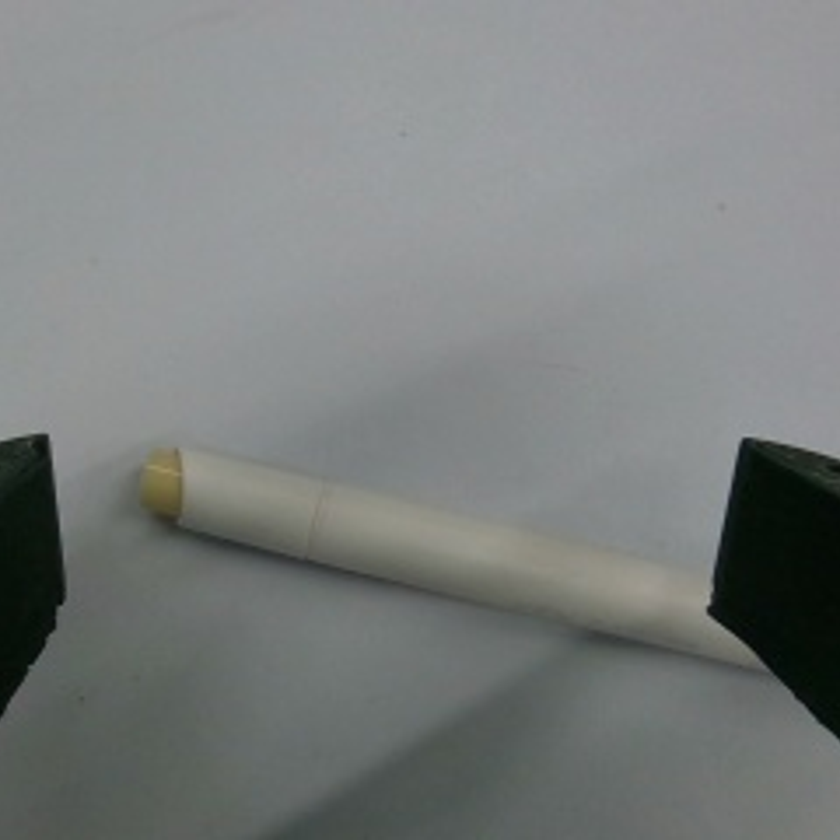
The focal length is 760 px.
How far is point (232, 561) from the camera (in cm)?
12.6
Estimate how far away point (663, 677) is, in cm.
11.9
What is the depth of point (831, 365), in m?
0.15
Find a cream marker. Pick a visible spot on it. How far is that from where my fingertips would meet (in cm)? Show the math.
Where the fingertips would meet: at (387, 470), depth: about 11.4 cm
Cream marker: at (313, 519), depth: about 11.8 cm
Forward = object depth - fingertip depth = 11.8 - 11.4 = 0.4 cm
Right of the fingertips: about -1.1 cm
Down from the fingertips: about 0.8 cm
Total distance = sqrt(forward^2 + right^2 + down^2) = sqrt(0.4^2 + (-1.1)^2 + 0.8^2) = 1.4 cm
